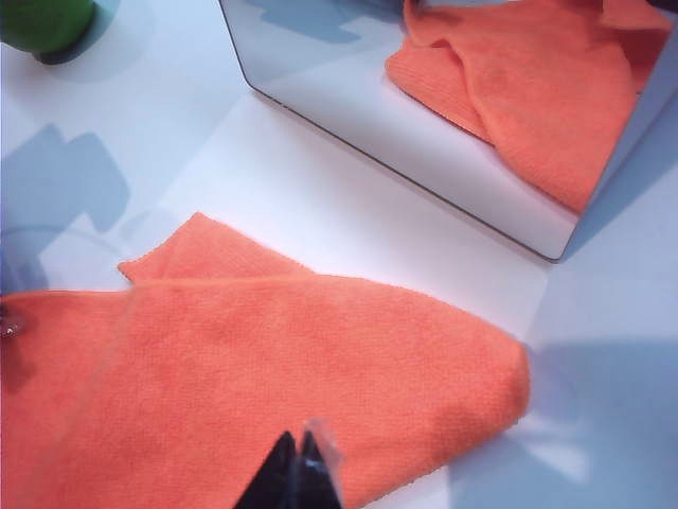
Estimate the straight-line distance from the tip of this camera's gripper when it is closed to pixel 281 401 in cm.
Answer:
11.0

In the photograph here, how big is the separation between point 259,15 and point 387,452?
19.2 cm

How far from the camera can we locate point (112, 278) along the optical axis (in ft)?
0.86

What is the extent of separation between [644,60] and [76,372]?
25.6cm

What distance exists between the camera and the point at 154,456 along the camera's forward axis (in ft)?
0.68

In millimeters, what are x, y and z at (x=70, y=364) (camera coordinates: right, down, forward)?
(-136, 55, 240)

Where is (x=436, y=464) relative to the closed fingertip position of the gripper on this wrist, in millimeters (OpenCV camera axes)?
(42, 40, 80)

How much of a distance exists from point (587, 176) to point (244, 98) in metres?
0.20

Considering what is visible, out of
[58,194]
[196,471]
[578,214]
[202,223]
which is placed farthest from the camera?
[58,194]

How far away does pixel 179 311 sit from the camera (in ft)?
0.73

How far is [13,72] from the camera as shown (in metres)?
0.35

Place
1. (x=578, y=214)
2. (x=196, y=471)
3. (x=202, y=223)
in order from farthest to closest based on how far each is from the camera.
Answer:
(x=202, y=223), (x=196, y=471), (x=578, y=214)

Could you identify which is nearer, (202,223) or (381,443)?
(381,443)

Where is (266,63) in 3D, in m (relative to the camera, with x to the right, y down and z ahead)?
(-0.040, -0.096, 0.244)

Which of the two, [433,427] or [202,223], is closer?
[433,427]

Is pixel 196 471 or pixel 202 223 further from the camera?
pixel 202 223

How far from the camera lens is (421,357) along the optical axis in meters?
0.19

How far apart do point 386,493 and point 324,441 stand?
3.0 cm

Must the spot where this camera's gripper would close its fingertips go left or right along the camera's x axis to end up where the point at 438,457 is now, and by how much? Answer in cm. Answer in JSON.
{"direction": "right", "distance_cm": 4.2}

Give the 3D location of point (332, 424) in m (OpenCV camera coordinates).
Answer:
(-0.005, 0.068, 0.192)

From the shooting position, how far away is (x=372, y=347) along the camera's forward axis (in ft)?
0.64

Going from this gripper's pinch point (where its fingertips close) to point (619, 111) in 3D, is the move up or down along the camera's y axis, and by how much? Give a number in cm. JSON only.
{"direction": "up", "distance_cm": 7.4}

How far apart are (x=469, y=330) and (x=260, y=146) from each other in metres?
0.15

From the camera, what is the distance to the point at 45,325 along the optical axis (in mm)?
260

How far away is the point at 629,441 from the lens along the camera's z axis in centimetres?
17.3

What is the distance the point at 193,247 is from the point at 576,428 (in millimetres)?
181

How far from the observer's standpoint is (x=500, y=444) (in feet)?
0.60
